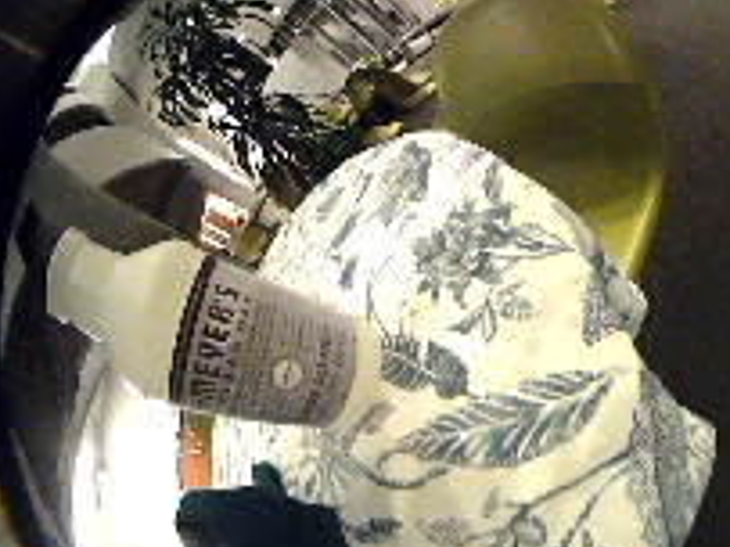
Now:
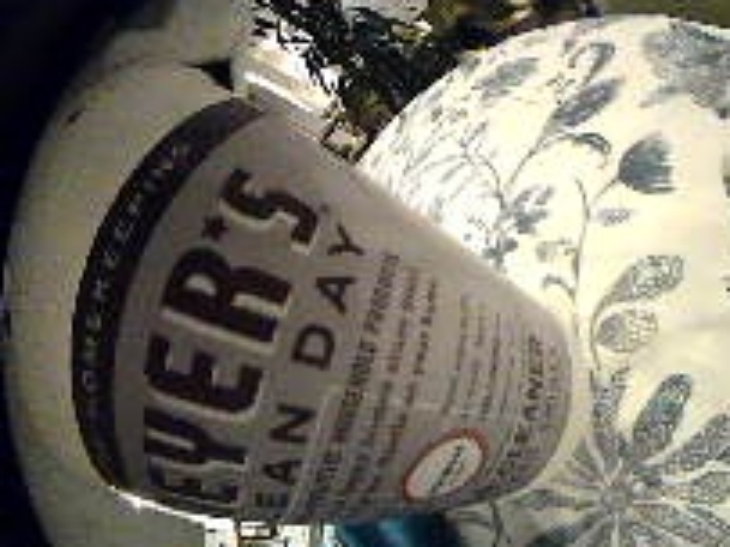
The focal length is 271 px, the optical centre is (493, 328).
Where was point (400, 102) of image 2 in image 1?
[315, 185]
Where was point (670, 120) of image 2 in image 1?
[365, 238]
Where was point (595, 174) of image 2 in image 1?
[333, 282]
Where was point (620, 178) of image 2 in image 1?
[339, 283]
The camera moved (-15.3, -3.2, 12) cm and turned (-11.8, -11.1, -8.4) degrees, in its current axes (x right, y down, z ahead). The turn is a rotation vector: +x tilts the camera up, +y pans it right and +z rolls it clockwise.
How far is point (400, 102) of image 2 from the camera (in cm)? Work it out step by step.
Match in image 1: (315, 185)
Lens distortion: too large to triangulate
Depth by eye ≈ 108.5 cm
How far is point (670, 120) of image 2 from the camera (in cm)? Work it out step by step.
Match in image 1: (365, 238)
Lens distortion: too large to triangulate
Depth by eye ≈ 10.5 cm
